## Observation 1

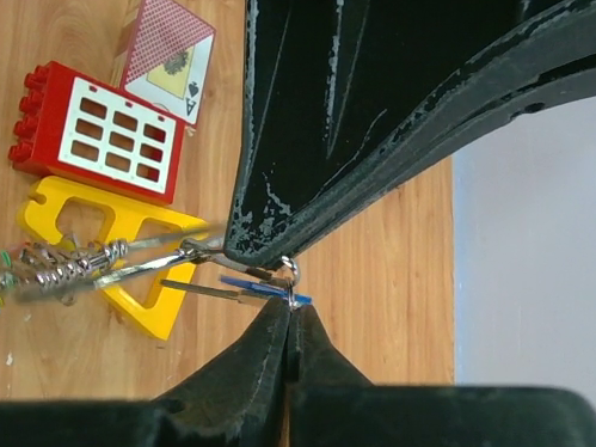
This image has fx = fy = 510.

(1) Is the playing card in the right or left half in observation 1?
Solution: left
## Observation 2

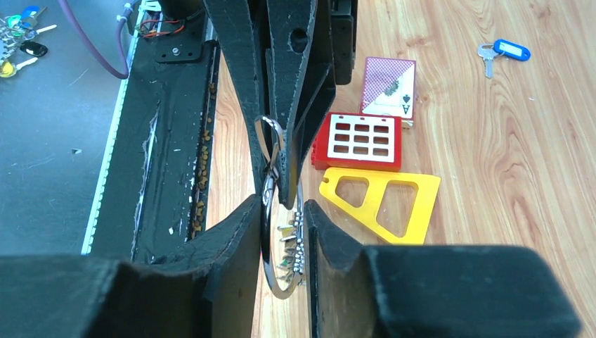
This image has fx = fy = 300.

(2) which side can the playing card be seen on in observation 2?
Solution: right
